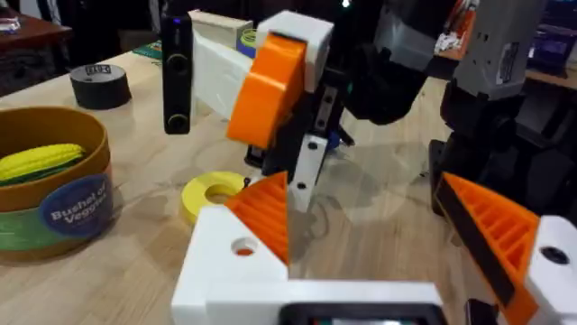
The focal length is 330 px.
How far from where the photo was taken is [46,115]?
1.154 ft

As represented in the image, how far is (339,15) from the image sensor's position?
27.6 centimetres

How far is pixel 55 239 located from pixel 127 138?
22.6cm

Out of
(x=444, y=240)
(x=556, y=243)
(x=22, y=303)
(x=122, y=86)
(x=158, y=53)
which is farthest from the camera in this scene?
(x=158, y=53)

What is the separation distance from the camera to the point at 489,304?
0.314 meters

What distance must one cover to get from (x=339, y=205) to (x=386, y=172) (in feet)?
0.385

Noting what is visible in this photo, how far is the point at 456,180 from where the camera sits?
18.0cm

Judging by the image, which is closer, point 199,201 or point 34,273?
point 34,273

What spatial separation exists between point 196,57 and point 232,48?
0.638m

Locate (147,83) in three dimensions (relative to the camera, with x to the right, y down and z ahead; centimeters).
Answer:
(-27.8, -16.5, 65.9)

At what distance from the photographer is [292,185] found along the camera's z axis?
0.885 feet

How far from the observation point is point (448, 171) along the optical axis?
45.4 centimetres

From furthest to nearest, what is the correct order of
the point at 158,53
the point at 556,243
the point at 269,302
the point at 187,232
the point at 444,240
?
the point at 158,53 → the point at 444,240 → the point at 187,232 → the point at 556,243 → the point at 269,302

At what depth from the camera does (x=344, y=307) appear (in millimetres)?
97

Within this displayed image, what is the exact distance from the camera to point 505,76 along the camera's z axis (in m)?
0.361

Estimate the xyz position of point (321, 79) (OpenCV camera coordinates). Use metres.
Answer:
(0.025, -0.061, 0.233)

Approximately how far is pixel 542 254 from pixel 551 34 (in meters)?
1.761

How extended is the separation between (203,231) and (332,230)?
27.1cm

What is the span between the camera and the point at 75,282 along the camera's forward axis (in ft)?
0.976

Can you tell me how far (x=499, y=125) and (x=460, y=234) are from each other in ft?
0.893

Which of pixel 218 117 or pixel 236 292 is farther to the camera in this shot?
pixel 218 117

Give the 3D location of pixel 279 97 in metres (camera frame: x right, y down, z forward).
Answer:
(-0.003, -0.034, 0.162)

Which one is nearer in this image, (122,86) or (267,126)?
(267,126)
